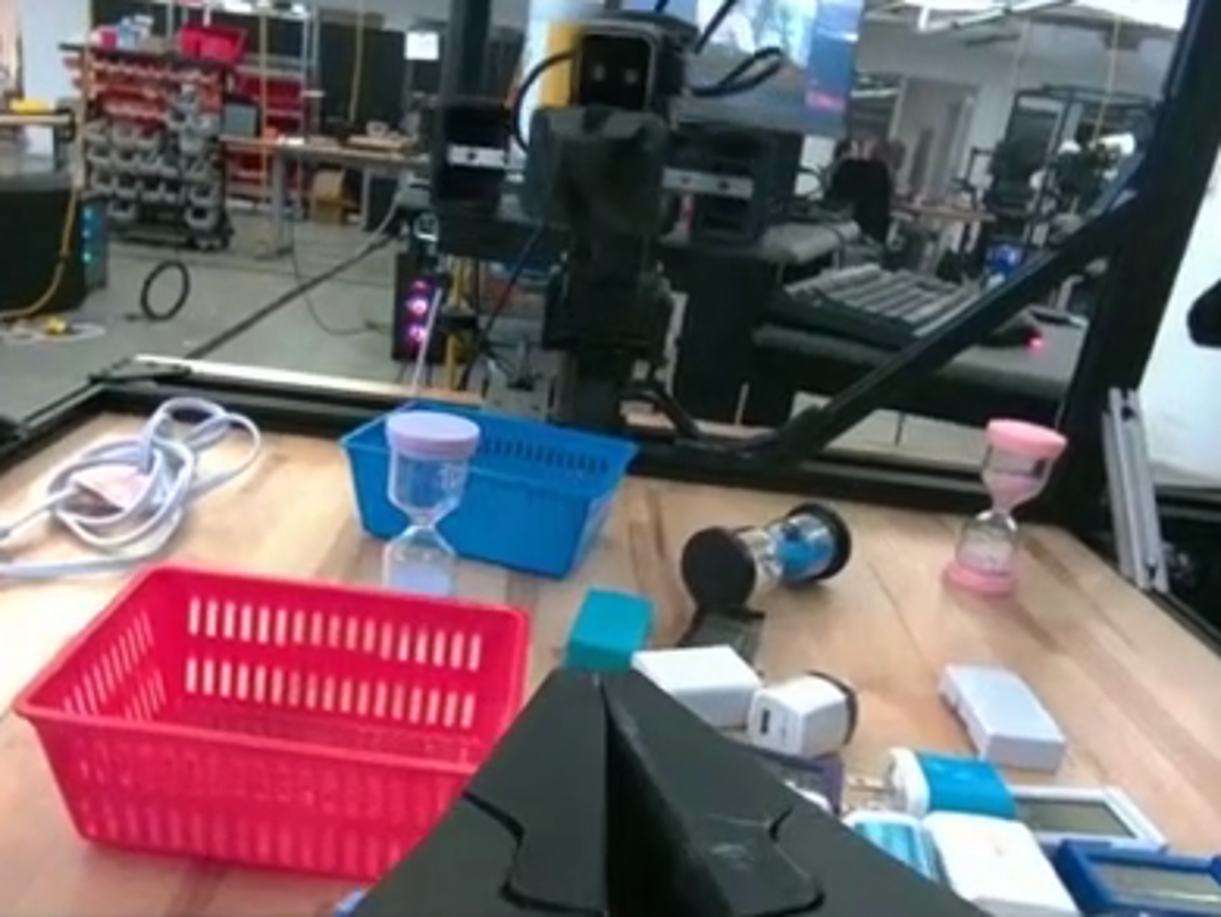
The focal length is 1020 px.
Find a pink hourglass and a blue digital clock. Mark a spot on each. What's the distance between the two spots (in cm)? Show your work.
Pink hourglass: at (1022, 455), depth ≈ 59.5 cm
Blue digital clock: at (1169, 887), depth ≈ 35.2 cm
Gap in the image plane ≈ 18.4 cm
Depth gap = 59.5 - 35.2 = 24.3 cm
Total distance = √(gap in the image plane² + depth gap²) = √(18.4² + 24.3²) = 30.5 cm
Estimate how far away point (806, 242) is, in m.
1.12
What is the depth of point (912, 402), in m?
0.96
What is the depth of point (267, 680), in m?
0.41
